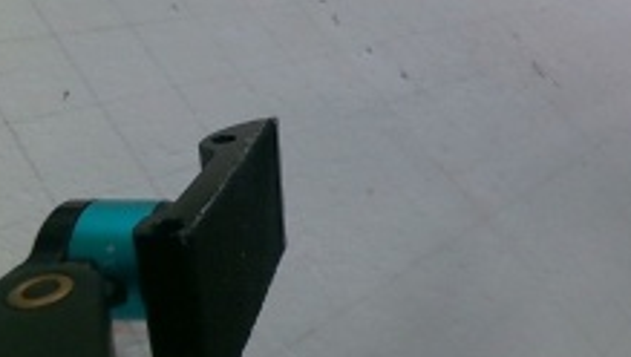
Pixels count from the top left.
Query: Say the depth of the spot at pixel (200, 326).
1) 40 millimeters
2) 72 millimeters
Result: 2)
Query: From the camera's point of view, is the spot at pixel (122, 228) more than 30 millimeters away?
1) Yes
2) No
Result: 1)
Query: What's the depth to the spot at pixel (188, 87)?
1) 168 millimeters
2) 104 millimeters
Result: 1)
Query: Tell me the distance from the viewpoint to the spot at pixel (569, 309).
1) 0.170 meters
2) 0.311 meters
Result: 1)
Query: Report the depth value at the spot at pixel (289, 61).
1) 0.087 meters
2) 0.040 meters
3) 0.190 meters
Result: 3)
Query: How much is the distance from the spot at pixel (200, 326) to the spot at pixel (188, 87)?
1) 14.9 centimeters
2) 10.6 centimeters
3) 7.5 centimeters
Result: 2)
